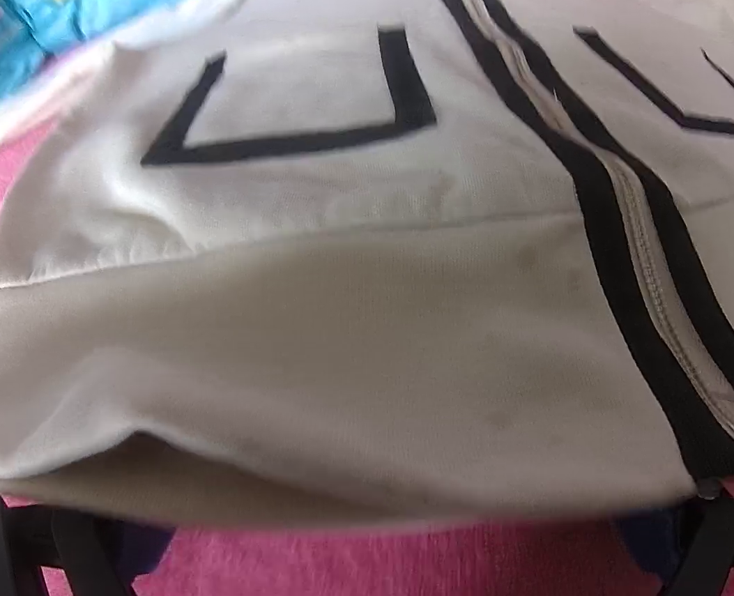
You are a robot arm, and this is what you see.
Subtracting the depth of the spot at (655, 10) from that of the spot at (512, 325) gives -17.0 centimetres.
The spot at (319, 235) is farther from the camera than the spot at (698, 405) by 3.6 centimetres.
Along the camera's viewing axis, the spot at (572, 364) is 8.0 centimetres out.
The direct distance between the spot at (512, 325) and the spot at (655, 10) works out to 38.3 centimetres.
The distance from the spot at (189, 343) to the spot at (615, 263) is 10.3 centimetres.
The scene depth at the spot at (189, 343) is 8.8 centimetres.
